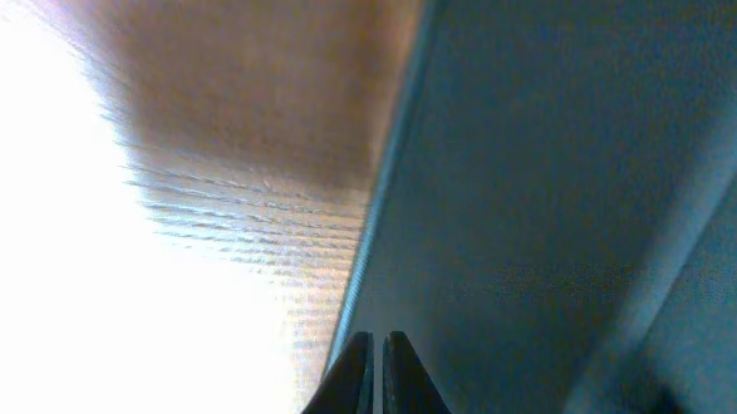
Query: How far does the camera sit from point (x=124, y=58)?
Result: 9 centimeters
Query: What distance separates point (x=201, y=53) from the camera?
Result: 9 centimeters
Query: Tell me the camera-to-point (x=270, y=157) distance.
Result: 11 centimeters
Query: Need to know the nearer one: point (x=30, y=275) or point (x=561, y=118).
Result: point (x=30, y=275)
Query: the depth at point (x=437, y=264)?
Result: 14 centimeters
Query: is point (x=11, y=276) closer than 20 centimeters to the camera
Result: yes
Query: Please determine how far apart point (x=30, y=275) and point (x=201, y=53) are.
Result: 7 centimeters
